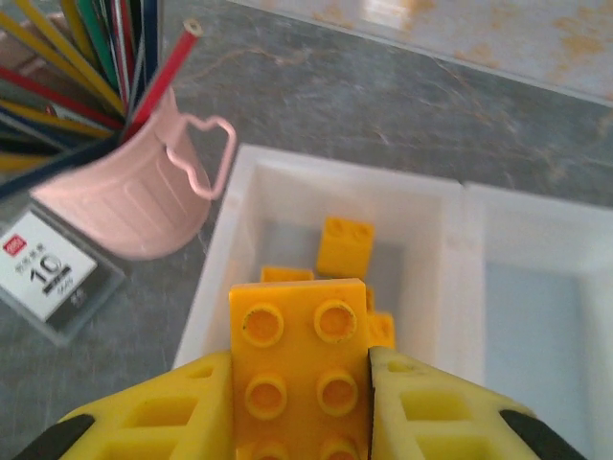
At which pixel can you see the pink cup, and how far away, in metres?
(124, 206), 0.193 metres

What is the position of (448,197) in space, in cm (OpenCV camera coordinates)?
(7.6, -1.7, 19.3)

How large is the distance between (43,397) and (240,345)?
21.5 cm

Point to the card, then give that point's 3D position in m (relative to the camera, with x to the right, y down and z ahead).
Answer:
(48, 278), at (-0.163, 0.031, 0.240)

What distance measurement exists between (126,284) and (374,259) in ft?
0.551

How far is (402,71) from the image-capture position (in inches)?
12.96

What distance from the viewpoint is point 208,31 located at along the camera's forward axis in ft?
1.116

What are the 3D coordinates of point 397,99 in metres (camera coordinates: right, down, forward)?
(0.080, -0.111, 0.317)

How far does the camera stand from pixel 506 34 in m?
0.325

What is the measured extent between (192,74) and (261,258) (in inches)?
7.00

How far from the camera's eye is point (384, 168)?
29.1 centimetres

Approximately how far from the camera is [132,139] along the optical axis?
0.533ft

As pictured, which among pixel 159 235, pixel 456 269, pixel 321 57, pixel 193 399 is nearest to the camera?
pixel 193 399

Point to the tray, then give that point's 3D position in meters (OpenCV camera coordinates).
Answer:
[213,278], at (-0.041, 0.022, 0.175)

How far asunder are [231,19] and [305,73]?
9.3cm

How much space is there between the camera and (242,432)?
7.8 cm

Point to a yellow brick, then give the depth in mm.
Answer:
(297,331), 81 mm

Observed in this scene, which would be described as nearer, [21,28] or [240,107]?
[21,28]

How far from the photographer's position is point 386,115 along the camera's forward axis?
1.018 ft

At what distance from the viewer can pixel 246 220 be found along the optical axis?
20.6 centimetres

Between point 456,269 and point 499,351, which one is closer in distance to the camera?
point 456,269
